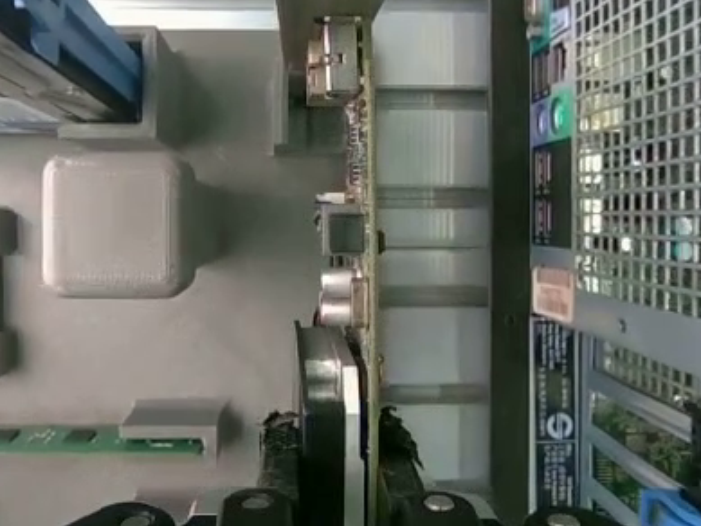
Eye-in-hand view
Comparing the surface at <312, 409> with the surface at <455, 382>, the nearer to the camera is the surface at <312, 409>.
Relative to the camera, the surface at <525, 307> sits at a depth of 0.28 metres.
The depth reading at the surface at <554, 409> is 0.28 metres.
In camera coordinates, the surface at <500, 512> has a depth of 0.29 metres.
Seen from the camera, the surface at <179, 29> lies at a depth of 0.27 metres.
